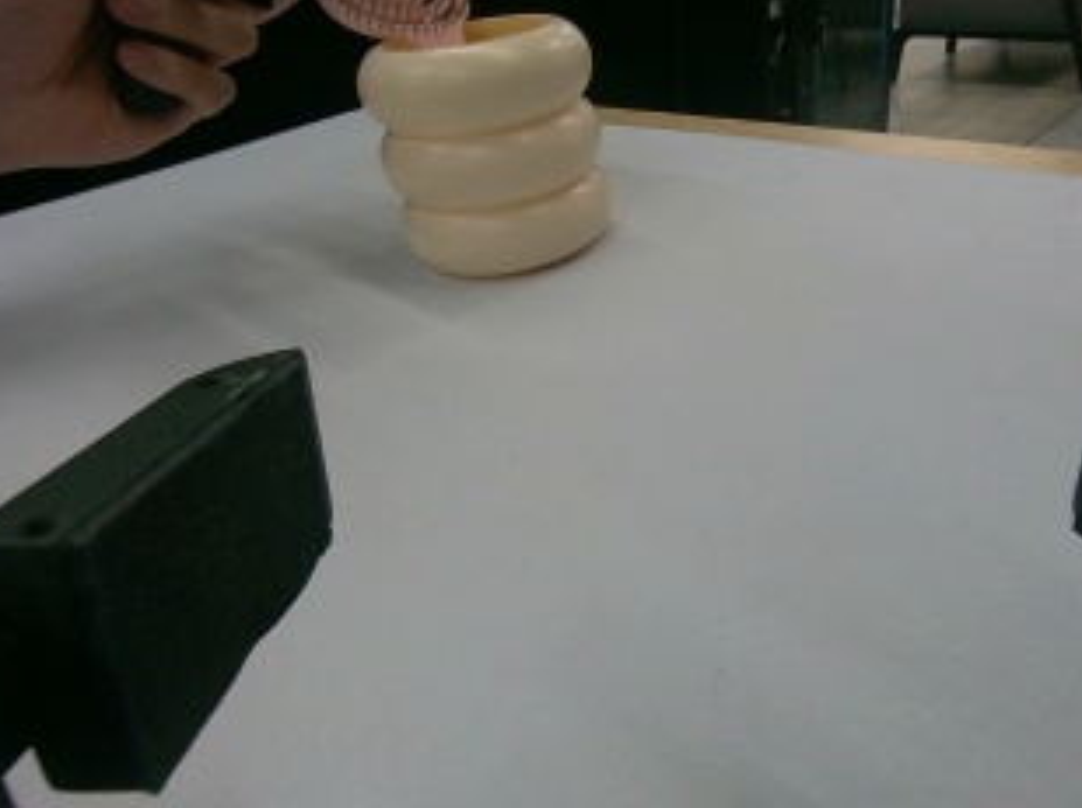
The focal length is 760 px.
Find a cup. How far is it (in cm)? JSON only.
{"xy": [491, 141], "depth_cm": 31.9}
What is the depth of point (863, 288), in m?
0.304
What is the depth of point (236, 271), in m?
0.401
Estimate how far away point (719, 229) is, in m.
0.373
